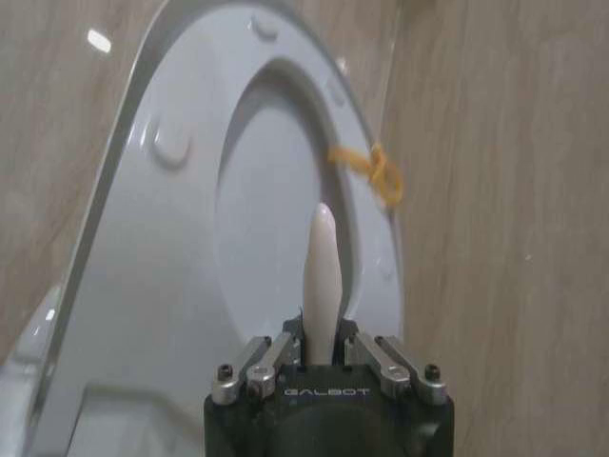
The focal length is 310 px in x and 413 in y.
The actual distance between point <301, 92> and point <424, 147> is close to 0.509 metres.
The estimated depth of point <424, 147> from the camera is 0.847 metres.
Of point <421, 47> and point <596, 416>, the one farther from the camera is point <421, 47>.
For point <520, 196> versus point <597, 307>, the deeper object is point <520, 196>.
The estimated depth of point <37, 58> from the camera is 0.460 metres.
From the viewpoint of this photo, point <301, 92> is 0.466 metres away.
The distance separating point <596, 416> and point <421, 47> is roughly 0.819 metres.
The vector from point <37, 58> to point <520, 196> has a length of 0.872 metres.
